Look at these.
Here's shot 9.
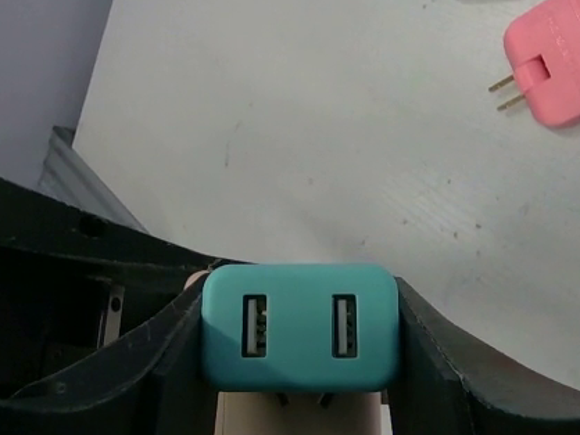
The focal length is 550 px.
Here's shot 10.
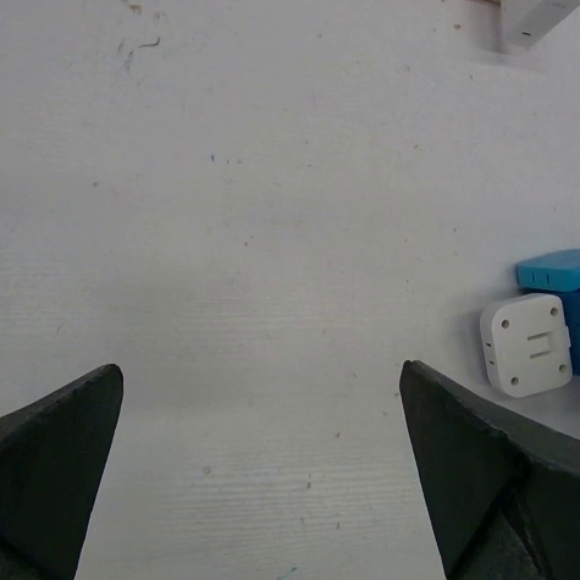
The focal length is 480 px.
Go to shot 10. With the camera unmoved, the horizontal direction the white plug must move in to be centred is left.
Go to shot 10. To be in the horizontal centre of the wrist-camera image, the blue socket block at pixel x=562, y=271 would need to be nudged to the left.
